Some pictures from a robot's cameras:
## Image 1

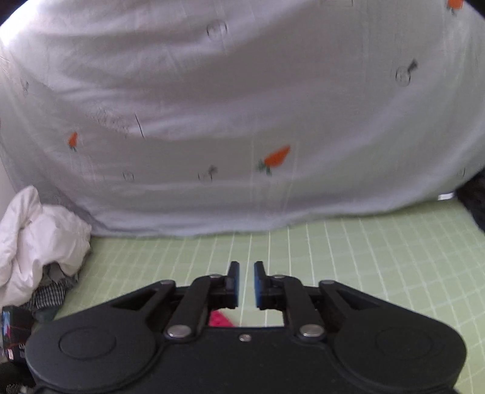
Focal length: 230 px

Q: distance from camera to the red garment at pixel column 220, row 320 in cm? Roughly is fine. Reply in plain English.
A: Maybe 30 centimeters.
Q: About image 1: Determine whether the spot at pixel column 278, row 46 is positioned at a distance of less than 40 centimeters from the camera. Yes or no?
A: Yes
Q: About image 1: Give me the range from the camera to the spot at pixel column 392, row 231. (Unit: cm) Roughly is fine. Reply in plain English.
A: Roughly 38 centimeters.
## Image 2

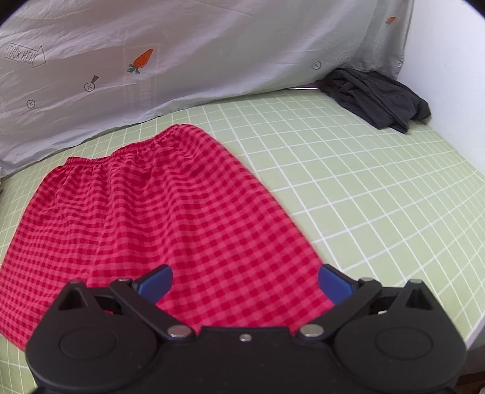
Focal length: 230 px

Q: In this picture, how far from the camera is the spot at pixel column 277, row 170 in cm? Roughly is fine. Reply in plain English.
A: It's about 35 centimeters away.
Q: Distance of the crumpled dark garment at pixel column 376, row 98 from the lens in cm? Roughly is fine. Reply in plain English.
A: I'd estimate 46 centimeters.
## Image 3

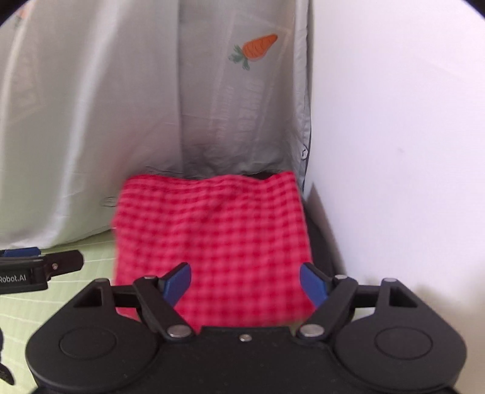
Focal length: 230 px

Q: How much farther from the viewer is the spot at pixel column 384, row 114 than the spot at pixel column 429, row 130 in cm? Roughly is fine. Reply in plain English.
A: The spot at pixel column 384, row 114 is farther by 4 centimeters.
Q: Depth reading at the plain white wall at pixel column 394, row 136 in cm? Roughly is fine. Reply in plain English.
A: Depth: 13 centimeters.
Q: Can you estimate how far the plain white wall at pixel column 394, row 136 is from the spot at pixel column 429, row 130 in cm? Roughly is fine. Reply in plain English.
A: About 4 centimeters apart.
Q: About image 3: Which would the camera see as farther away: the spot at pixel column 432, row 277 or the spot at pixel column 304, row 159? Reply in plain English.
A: The spot at pixel column 304, row 159 is the farther one.
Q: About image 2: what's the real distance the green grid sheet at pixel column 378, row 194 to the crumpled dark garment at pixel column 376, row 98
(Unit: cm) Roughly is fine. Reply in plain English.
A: About 33 centimeters apart.
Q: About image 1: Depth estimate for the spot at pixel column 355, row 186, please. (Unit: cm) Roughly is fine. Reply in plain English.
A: It's about 40 centimeters away.
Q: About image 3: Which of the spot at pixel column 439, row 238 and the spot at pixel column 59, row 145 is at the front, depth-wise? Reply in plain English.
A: That would be the spot at pixel column 439, row 238.
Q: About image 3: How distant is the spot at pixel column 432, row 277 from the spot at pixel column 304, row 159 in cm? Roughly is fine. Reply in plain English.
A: approx 23 centimeters
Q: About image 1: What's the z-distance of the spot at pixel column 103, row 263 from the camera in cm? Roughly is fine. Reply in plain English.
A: Maybe 49 centimeters.
